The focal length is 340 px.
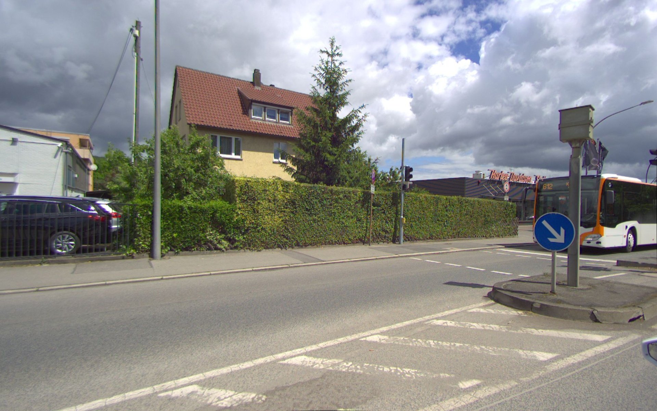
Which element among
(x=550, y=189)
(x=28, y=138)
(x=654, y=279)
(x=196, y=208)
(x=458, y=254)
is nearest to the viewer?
(x=654, y=279)

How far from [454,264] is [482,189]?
25583 millimetres

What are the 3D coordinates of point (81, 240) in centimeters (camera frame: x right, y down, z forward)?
(-653, 83, 882)

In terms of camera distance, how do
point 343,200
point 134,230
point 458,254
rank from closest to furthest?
point 134,230, point 458,254, point 343,200

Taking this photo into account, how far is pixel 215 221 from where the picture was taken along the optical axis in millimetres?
9940

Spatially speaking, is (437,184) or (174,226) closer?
(174,226)

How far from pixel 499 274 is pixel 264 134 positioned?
19835 millimetres

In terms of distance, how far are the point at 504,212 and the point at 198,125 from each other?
19377 mm

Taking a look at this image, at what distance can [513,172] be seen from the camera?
113 feet

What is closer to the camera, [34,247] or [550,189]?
[34,247]

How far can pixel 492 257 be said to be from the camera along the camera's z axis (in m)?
10.7

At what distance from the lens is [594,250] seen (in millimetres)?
13198

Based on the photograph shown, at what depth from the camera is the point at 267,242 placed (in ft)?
35.9

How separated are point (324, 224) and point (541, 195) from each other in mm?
10038

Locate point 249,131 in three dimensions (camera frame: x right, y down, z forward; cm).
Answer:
(-570, -516, 2352)

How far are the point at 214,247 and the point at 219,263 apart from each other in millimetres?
1838

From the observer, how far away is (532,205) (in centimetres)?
1448

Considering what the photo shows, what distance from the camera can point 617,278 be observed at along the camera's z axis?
257 inches

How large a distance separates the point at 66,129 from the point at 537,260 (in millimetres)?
55449

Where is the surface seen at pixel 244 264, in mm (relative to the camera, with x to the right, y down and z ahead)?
(-2168, 1359, 8436)

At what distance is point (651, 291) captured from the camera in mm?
5528

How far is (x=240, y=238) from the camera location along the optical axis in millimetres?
10439

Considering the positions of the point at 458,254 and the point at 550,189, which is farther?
the point at 550,189
